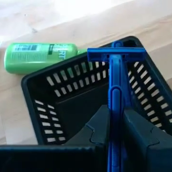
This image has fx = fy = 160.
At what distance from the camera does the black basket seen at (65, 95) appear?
17.2 cm
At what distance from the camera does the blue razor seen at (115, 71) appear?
10.2 cm
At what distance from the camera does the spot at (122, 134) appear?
8.8 cm
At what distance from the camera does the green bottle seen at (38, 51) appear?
17.3 cm
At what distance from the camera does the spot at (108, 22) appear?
21.5 cm
